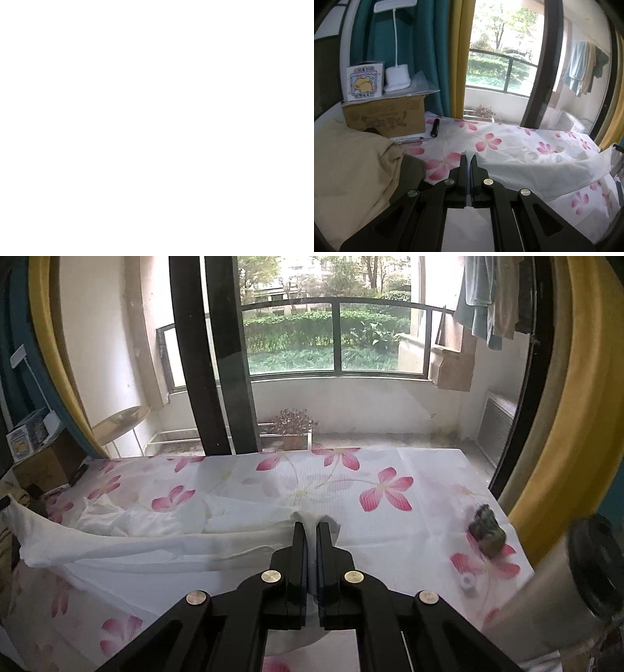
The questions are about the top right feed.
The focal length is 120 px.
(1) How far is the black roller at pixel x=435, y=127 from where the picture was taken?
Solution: About 0.374 m from the camera.
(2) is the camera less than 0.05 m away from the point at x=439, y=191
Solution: no
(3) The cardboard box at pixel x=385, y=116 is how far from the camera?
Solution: It's roughly 0.272 m from the lens.
